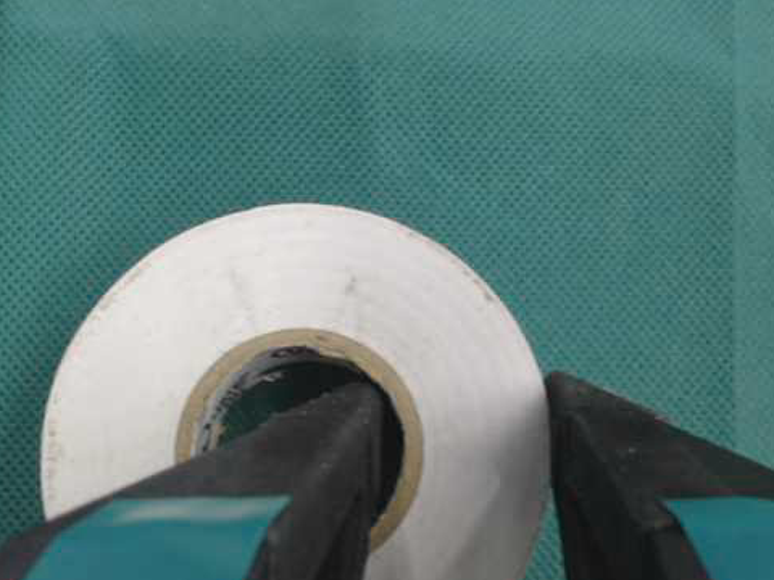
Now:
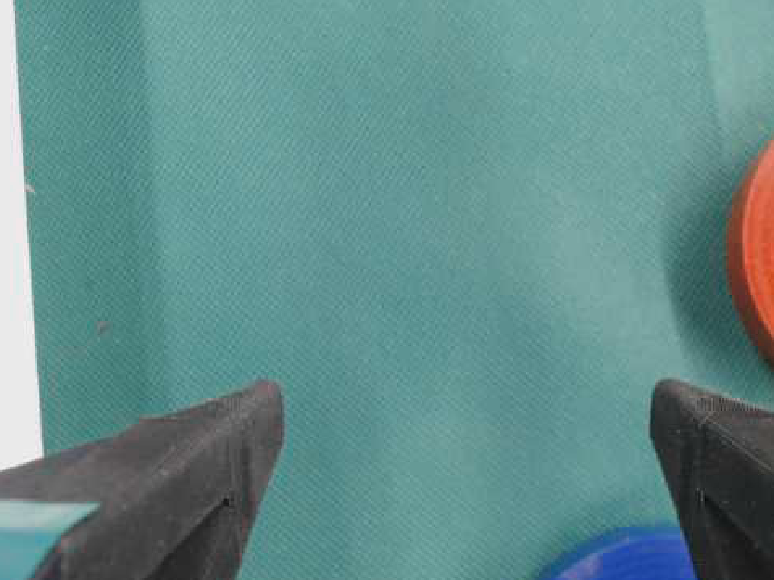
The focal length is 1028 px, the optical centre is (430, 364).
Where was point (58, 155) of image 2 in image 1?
out of view
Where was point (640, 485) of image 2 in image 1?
out of view
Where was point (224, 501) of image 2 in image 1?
on the gripper
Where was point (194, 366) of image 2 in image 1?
out of view
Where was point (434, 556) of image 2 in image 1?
out of view
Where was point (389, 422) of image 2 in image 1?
out of view
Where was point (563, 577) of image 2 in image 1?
out of view
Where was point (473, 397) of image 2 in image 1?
out of view
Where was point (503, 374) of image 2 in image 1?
out of view
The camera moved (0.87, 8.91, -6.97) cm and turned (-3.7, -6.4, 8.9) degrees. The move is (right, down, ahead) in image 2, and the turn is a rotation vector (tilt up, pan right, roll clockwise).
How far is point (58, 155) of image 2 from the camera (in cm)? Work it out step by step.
In image 1: out of view, so can't triangulate
Depth ≈ 24.0 cm
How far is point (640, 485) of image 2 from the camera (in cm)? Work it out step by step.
In image 1: out of view, so can't triangulate
Depth ≈ 23.1 cm
